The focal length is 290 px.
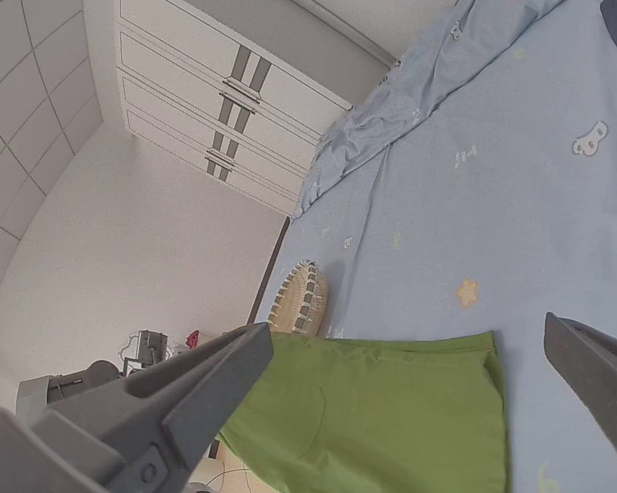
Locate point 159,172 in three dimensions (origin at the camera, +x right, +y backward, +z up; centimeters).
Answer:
(-185.9, -355.2, 82.2)

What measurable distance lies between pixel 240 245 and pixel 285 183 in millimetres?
1563

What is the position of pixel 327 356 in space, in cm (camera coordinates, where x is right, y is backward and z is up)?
(2.6, -48.8, -18.0)

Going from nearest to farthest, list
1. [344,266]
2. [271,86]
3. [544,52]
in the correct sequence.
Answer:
[544,52], [344,266], [271,86]

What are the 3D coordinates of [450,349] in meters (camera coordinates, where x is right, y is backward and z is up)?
(0.160, -0.323, -0.129)

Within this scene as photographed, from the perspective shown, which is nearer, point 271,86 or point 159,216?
point 271,86

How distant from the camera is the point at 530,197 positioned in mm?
278

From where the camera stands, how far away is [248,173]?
7.876 feet

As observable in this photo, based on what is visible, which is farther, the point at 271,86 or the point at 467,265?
the point at 271,86

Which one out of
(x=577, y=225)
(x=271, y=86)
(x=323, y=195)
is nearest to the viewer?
(x=577, y=225)

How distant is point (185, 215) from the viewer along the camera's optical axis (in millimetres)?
3577

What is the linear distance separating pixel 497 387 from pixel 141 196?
398.6 centimetres

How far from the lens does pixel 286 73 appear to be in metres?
1.346

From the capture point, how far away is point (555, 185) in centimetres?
24.8

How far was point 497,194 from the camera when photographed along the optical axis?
335 millimetres

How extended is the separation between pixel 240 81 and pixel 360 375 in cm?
159.1

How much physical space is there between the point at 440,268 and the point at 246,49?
143.1cm

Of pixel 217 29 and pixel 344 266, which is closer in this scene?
pixel 344 266

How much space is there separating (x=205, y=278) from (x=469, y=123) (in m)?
3.515

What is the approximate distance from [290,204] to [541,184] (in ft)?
8.018

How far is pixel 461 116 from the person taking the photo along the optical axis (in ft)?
1.586

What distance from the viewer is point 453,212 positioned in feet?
1.350

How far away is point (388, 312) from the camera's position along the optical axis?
0.482 m
